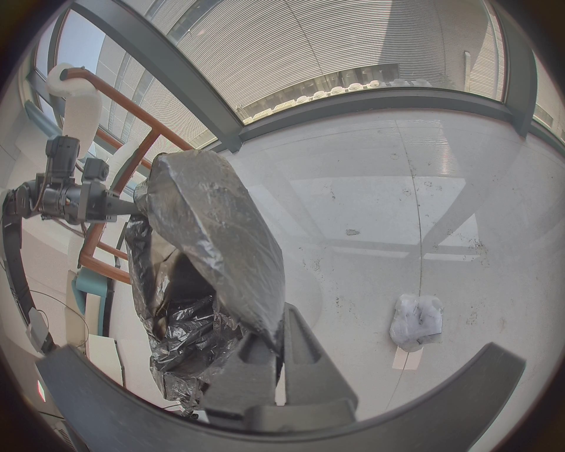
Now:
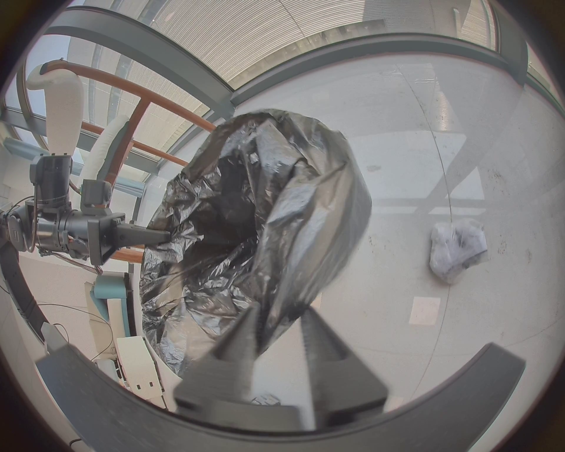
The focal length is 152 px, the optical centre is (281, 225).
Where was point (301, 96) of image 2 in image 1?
[301, 146]
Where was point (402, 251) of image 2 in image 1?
[365, 316]
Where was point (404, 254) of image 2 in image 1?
[367, 318]
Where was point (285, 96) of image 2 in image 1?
[286, 143]
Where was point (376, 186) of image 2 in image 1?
[351, 251]
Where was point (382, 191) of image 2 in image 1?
[356, 257]
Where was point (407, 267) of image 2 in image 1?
[368, 331]
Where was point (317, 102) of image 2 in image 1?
[313, 155]
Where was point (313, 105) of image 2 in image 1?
[310, 158]
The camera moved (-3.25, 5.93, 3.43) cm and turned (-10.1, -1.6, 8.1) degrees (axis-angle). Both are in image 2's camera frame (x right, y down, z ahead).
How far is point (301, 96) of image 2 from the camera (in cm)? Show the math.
Same point in image 1: (301, 146)
Lens distortion: too large to triangulate
Depth by eye ~ 43.2 cm
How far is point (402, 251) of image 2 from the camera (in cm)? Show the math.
Same point in image 1: (365, 316)
Lens distortion: too large to triangulate
Depth by eye ~ 23.7 cm
